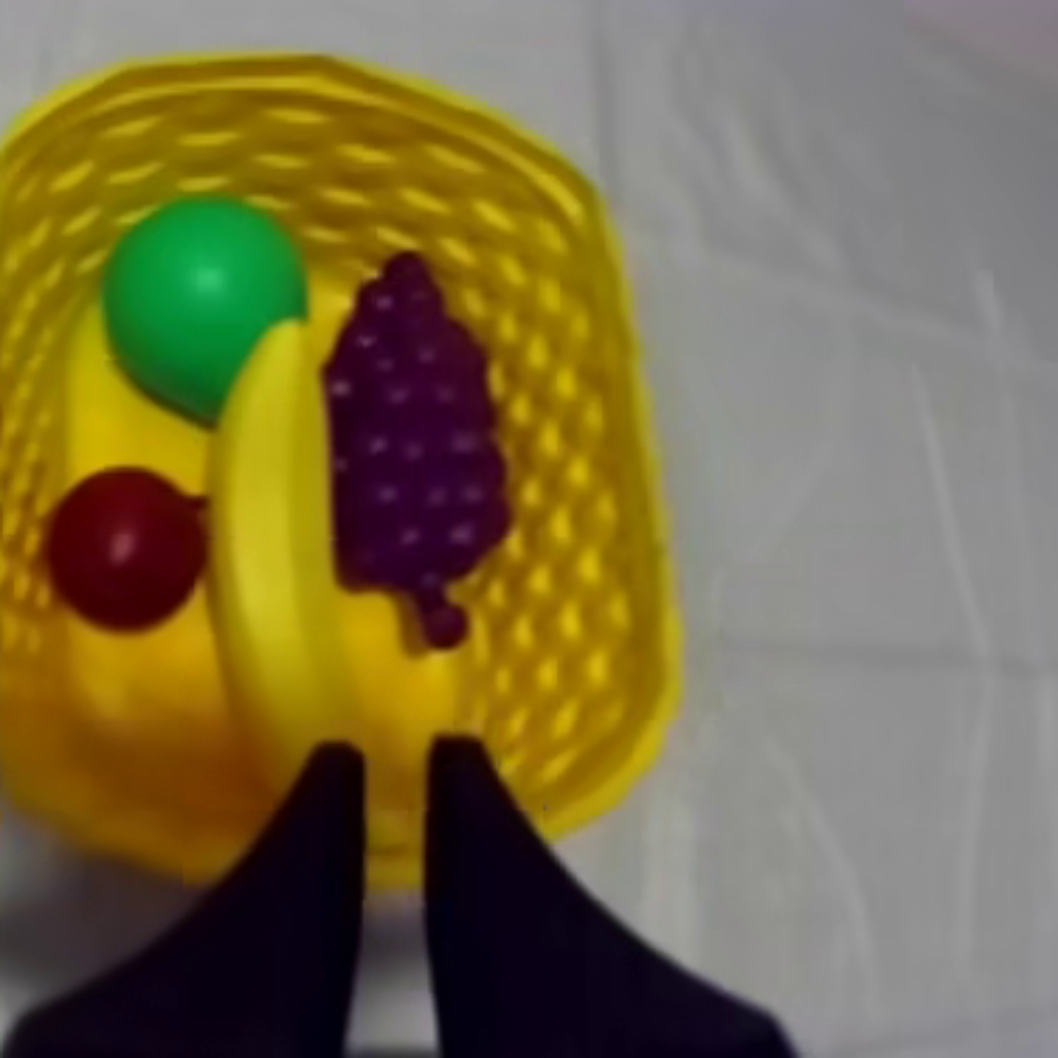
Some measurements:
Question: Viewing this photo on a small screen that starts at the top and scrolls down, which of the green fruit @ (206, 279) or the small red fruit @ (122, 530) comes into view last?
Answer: the small red fruit

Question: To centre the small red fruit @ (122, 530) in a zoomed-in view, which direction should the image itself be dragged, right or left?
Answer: right

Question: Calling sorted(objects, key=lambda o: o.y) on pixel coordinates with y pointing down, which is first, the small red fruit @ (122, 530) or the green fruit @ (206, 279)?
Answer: the green fruit

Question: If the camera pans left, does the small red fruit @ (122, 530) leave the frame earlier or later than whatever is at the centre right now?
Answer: later

